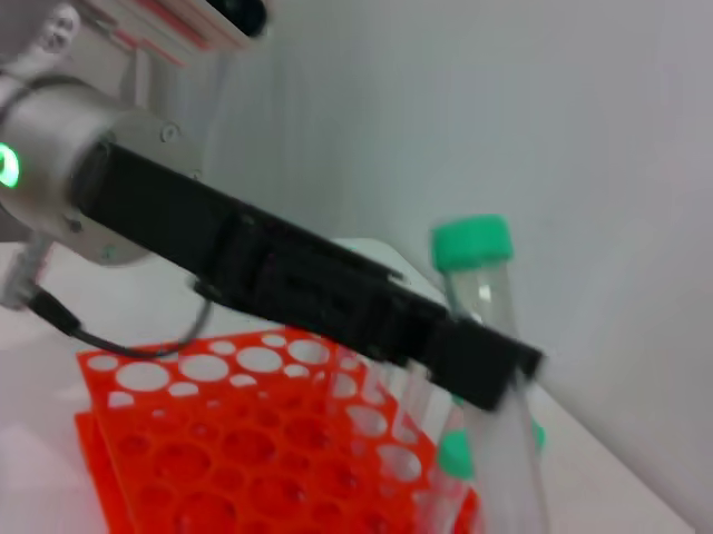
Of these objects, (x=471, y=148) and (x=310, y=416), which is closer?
(x=310, y=416)

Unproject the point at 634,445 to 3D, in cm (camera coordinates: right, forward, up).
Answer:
(21.2, 53.5, -13.9)

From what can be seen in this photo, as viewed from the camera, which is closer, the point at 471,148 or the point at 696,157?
the point at 696,157

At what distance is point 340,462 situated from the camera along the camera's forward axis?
1.294 feet

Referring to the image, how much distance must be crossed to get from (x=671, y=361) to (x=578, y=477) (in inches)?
4.35

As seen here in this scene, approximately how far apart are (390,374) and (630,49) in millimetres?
317

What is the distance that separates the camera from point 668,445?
20.13 inches

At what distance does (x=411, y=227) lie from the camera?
75.8 cm

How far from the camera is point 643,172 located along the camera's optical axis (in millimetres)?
512

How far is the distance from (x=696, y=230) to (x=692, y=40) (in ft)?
0.440

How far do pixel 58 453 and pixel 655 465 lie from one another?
42.3 cm

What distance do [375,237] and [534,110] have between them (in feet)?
0.910

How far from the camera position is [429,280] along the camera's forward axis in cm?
74.0

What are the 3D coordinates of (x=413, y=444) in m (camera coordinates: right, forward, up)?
(0.029, 0.391, -0.102)

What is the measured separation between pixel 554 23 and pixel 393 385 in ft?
1.161

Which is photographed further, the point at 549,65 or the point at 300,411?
the point at 549,65

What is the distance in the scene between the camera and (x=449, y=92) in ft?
2.263

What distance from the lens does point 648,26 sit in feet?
1.658

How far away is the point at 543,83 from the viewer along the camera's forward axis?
58.8cm

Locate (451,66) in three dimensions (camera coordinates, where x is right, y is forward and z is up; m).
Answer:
(0.089, 0.686, 0.205)

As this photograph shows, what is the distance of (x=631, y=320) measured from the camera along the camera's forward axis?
53.0cm
